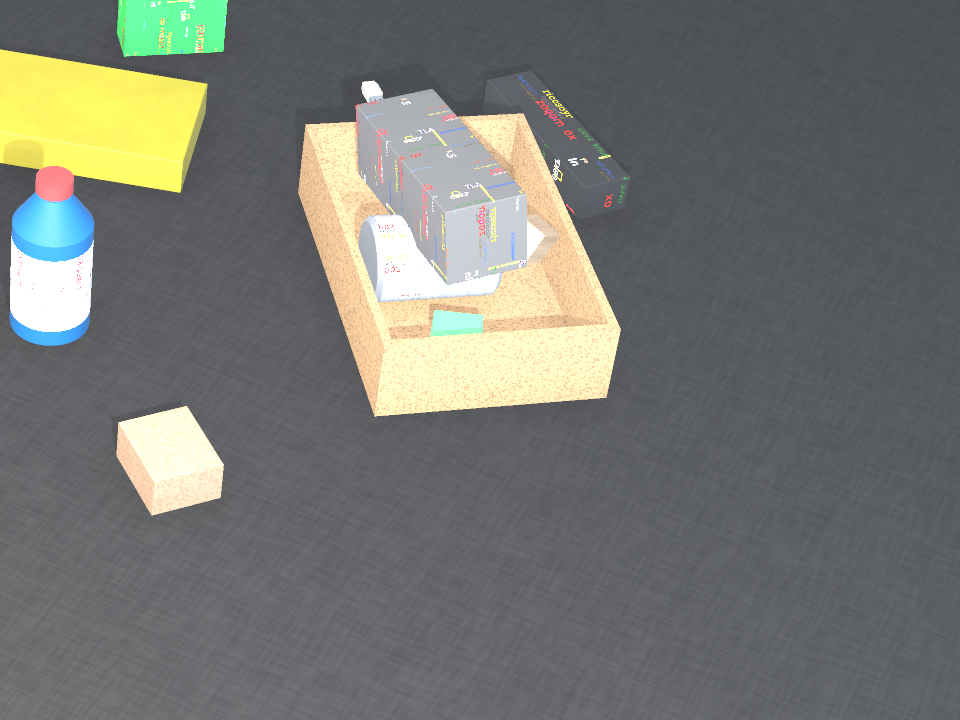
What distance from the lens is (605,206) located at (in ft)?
8.26

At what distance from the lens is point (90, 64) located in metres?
2.54

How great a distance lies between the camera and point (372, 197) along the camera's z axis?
2494mm

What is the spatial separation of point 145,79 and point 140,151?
11.0 cm

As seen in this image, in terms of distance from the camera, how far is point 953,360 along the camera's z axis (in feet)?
7.97

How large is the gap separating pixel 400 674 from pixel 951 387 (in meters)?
0.61

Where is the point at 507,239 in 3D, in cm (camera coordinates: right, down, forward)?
(2.3, -9.9, 229.0)

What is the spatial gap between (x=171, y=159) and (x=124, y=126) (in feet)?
0.20

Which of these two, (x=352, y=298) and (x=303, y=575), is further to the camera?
(x=352, y=298)

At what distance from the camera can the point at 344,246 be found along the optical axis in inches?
91.91

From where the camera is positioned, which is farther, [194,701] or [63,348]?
[63,348]

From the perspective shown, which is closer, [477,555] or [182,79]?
[477,555]

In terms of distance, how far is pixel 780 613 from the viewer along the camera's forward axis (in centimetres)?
216.3

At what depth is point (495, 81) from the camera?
8.519 feet

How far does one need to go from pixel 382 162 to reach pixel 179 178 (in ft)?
0.66

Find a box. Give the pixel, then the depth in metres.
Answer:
[169,460], 2.151 metres

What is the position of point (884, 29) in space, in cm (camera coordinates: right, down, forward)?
(40.9, -33.4, 282.0)

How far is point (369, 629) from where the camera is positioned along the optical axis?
2094 millimetres
